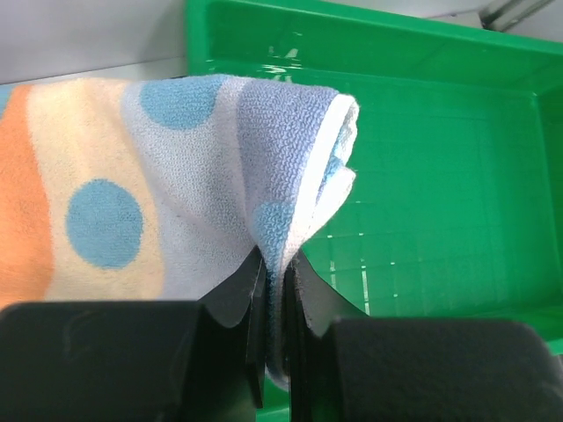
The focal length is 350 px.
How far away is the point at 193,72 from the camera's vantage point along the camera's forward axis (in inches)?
7.50

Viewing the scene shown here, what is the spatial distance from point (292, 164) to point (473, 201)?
0.878ft

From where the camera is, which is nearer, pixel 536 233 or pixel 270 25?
pixel 270 25

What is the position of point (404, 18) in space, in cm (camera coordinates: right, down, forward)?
(8.3, -13.2, 23.4)

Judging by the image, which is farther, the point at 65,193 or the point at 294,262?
the point at 65,193

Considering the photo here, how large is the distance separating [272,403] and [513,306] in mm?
260

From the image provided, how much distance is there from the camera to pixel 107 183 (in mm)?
163

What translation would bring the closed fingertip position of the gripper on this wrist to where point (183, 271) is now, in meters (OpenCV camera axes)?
(-0.042, 0.009, 0.006)

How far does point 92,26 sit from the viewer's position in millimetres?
196

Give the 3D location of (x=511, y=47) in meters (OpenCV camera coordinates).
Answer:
(0.181, -0.130, 0.270)

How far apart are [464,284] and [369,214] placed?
0.372 feet

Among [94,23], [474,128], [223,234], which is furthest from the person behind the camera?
[474,128]

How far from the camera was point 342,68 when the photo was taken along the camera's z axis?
0.27m

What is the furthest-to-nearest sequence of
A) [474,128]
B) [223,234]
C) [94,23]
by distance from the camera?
[474,128] → [94,23] → [223,234]

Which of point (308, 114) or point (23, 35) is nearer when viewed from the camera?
point (308, 114)

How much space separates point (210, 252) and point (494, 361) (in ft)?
0.41

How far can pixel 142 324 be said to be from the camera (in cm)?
3.3

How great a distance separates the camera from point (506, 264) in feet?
1.06

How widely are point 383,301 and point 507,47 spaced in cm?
22.5

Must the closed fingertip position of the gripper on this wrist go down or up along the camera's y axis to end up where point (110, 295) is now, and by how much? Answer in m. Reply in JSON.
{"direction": "down", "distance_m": 0.024}

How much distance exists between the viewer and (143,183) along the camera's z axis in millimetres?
155

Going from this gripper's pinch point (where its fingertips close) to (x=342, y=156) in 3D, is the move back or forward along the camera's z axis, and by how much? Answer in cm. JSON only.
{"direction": "back", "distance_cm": 2.3}

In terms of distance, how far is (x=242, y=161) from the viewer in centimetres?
12.8

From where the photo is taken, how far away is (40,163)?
16.7cm

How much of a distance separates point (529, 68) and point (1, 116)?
15.57 inches

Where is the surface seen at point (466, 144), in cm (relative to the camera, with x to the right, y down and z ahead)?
(17.2, -6.2, 32.0)

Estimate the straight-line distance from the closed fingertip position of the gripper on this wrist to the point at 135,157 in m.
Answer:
0.07
